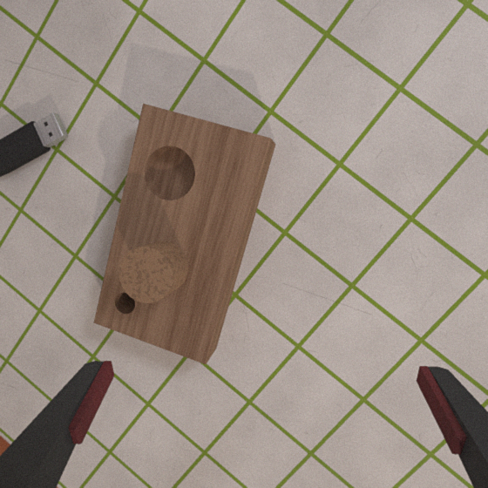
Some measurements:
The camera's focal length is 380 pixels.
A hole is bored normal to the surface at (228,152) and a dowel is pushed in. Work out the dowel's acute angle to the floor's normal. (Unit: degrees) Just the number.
0
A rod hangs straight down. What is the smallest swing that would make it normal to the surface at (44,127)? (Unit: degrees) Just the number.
0
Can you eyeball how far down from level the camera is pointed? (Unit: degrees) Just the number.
77
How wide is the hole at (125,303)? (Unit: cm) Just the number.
1.0
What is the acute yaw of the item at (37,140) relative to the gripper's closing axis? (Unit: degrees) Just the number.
23
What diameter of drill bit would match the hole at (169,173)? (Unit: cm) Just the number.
2.3
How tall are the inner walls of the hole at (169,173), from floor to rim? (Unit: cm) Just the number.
0.8
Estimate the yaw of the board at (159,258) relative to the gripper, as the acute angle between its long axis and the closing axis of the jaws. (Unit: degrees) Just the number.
73
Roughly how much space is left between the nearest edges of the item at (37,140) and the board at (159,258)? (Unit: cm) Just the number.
4.2
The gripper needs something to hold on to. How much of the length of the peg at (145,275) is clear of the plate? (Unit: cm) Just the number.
1.8
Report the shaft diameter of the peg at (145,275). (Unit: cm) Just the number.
2.2
